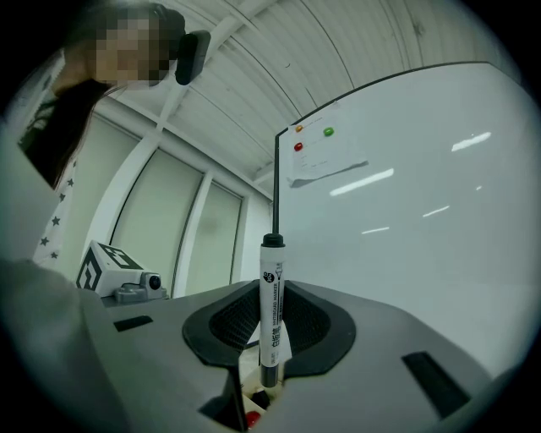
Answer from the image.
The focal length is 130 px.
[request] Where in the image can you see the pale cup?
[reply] I can't see the pale cup here.
[request] What is the distance between the point at (183, 227) and the upright marker @ (271, 269), measured point to point (metres)? Use a full sentence.
[reply] The straight-line distance between the point at (183, 227) and the upright marker @ (271, 269) is 1.80 m.
